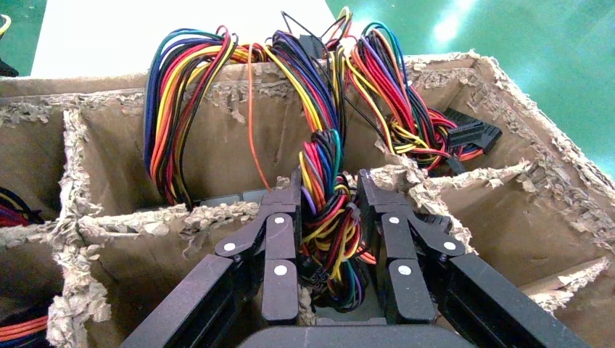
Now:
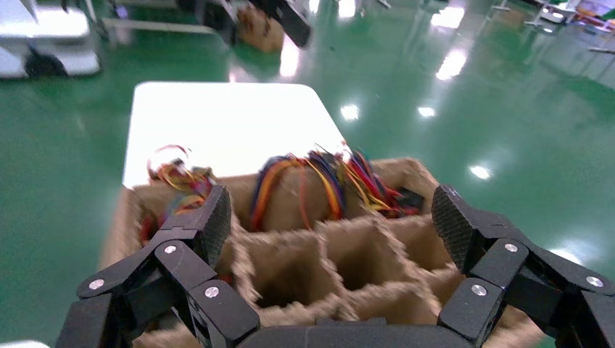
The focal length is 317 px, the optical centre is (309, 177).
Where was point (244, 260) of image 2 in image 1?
[75, 290]
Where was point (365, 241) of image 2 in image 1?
hidden
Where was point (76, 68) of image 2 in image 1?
out of view
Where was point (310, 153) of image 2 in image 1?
[276, 34]
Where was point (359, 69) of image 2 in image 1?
out of view
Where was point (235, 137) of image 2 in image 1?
hidden
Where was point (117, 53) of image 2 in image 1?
out of view
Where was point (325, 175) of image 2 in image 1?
[304, 80]
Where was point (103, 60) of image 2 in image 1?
out of view
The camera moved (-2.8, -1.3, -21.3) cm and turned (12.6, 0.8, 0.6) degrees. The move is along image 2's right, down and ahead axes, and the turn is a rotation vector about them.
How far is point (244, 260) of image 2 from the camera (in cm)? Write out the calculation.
Match in image 1: (75, 290)
Lens distortion: small
Without the rotation = (75, 290) rotated by (-12.6, -0.8, -0.6) degrees = (42, 382)
Parallax in x = 42 - 244 = -202 px
Pixels from centre = 42 - 309 = -267 px
Depth = (focal length · move right - pixels from centre · move ahead) / parallax = (317 · (-2.8) - (-267) · (-21.3)) / (-202) = (-887.6 - 5687.1) / (-202) = -6574.7 / (-202) = 32.5 cm
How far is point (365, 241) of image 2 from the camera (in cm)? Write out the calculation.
Match in image 1: hidden, so can't triangulate
Depth by eye ≈ 40.5 cm
